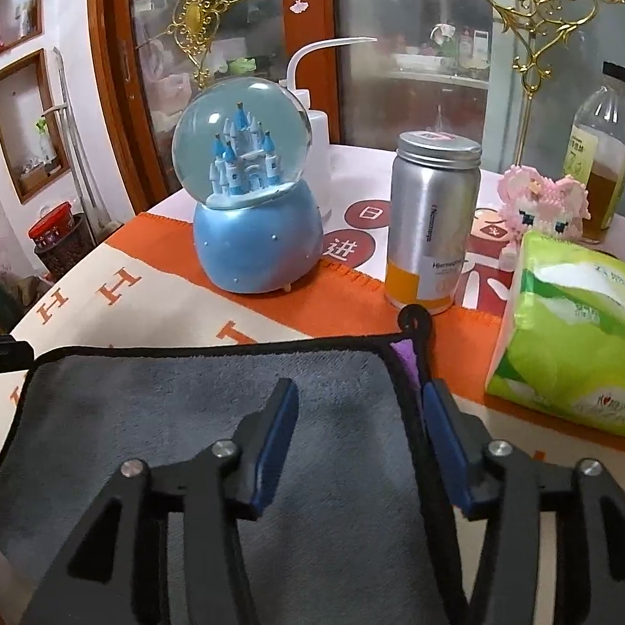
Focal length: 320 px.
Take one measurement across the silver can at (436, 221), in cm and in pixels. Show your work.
True span ≈ 4.9 cm
Edge pixels: (391, 214), (471, 228)
Apparent span = √((471 − 391)² + (228 − 214)²) = 81 px
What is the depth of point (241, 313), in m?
0.22
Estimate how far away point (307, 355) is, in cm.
18.3
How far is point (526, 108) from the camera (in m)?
0.36
